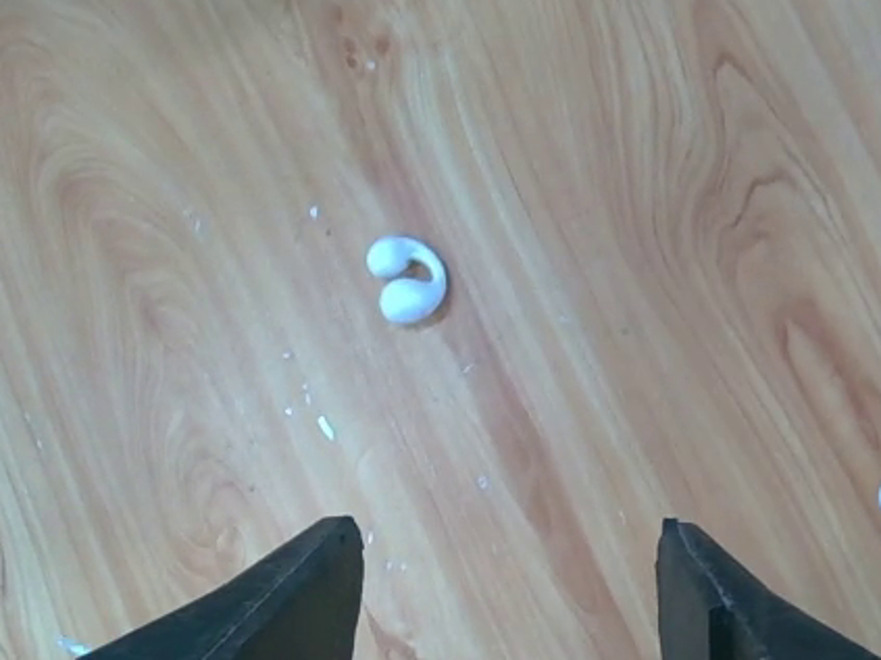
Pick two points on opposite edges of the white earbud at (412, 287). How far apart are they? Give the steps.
Physical size: about 2.9 cm
Edge pixels: (395, 236), (423, 319)
Apparent size = sqrt((423 - 395)^2 + (319 - 236)^2) = 88 px
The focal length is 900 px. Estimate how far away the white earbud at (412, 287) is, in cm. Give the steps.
Distance from the camera = focal length * physical size / apparent size = 900 * 2.9 / 88 = 29.7 cm
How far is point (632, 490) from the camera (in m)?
0.278
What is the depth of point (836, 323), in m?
0.272
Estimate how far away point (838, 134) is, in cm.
27.4
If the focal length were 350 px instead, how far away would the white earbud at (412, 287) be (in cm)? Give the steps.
Distance from the camera = focal length * physical size / apparent size = 350 * 2.9 / 88 = 11.5 cm
